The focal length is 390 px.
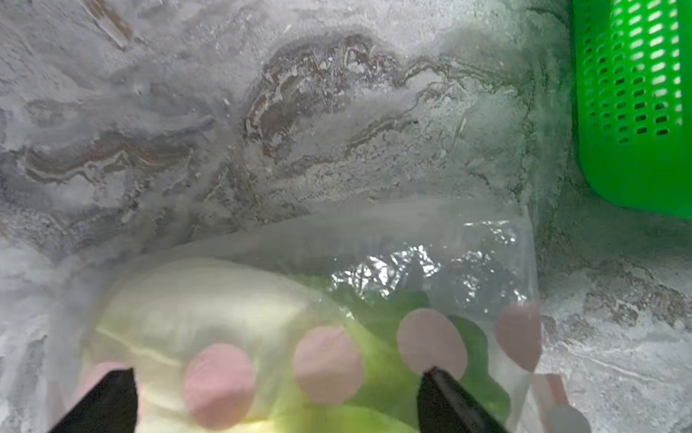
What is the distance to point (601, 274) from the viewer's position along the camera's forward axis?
32.8cm

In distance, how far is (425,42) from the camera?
0.898 ft

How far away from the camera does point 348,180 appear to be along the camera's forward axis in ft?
0.822

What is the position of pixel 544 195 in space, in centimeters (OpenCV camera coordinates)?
(14.0, -1.7, 31.0)

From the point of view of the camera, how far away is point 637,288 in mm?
341

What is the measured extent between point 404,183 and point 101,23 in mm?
207

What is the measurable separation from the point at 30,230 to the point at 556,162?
350 millimetres

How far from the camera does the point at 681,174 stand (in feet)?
0.774

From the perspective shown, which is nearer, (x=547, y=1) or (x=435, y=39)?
(x=435, y=39)

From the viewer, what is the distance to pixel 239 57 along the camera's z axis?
22.3 centimetres

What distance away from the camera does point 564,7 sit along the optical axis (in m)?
0.322

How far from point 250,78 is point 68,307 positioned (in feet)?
0.520

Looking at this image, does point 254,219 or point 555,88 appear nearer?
point 254,219

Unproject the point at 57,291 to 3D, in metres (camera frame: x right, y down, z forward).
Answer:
(-0.153, 0.038, 0.186)

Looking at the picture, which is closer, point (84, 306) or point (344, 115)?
point (84, 306)

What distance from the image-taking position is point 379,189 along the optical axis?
0.850 feet

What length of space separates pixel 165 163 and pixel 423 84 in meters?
0.179
